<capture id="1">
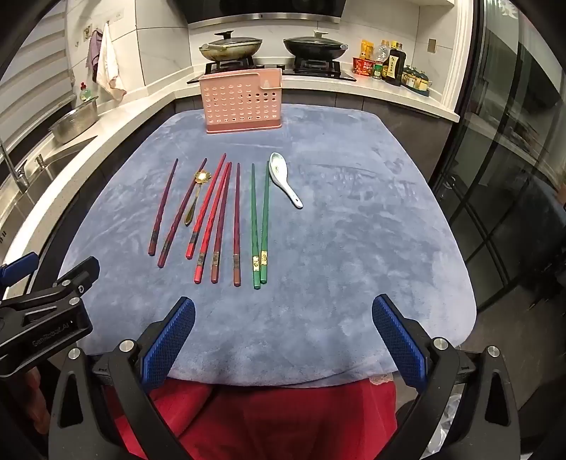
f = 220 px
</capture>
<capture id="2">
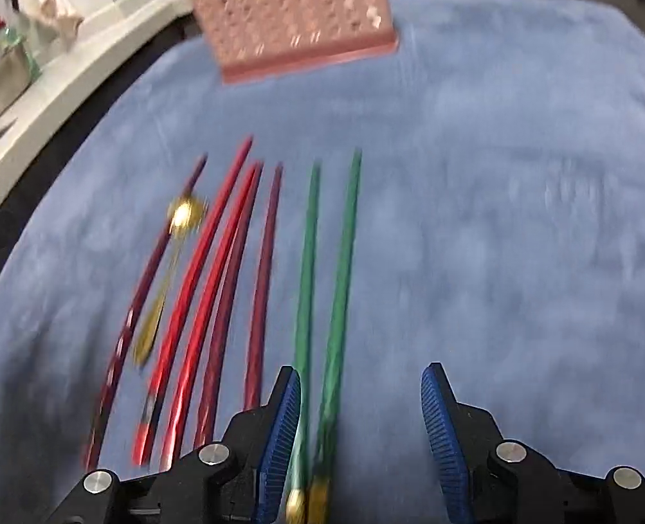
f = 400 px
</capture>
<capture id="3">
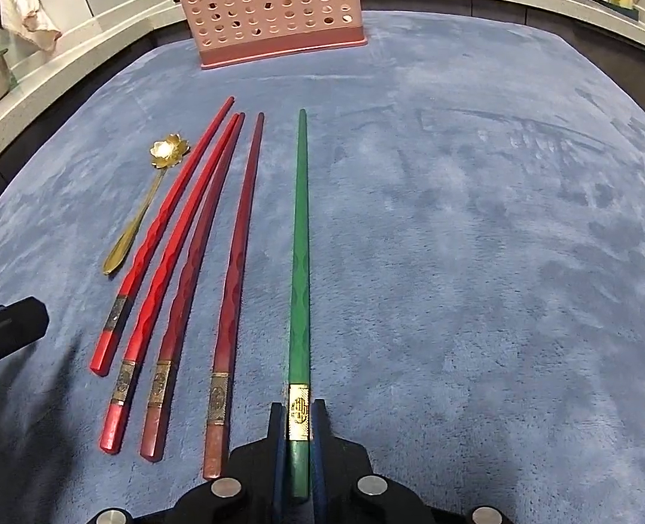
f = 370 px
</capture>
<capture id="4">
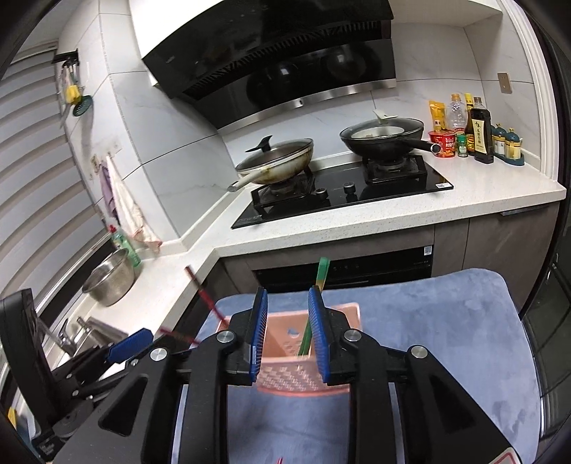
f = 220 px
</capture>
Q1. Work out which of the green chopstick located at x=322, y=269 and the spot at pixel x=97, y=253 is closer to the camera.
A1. The green chopstick located at x=322, y=269.

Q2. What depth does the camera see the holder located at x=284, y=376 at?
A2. ~9.6 inches.

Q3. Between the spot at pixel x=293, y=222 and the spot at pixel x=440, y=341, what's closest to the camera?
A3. The spot at pixel x=440, y=341.

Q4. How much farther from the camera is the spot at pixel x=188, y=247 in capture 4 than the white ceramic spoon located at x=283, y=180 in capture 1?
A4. 16.0 inches.

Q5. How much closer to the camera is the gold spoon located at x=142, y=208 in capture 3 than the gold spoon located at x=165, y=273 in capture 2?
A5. 1.3 inches.

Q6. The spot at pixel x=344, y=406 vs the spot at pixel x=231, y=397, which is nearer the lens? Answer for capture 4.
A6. The spot at pixel x=344, y=406.

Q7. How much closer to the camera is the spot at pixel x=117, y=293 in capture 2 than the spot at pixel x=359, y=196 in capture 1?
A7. 3.5 inches.

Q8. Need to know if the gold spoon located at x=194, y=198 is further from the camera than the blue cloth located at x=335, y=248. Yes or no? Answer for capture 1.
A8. Yes.

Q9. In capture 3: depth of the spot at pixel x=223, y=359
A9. ~5.2 inches.

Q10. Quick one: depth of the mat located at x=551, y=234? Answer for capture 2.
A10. ~7.2 inches.

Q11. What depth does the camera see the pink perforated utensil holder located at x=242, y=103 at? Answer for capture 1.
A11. ~16.5 inches.

